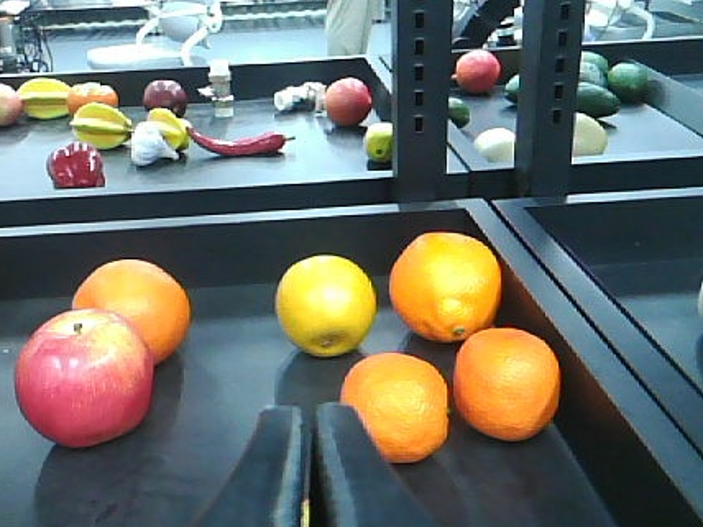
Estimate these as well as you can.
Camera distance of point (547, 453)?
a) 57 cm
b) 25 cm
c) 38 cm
a
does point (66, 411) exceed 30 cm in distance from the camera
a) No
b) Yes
b
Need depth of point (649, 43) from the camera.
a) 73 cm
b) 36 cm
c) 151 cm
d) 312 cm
c
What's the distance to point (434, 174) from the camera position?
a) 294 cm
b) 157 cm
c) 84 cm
c
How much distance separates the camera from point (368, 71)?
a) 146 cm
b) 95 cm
a
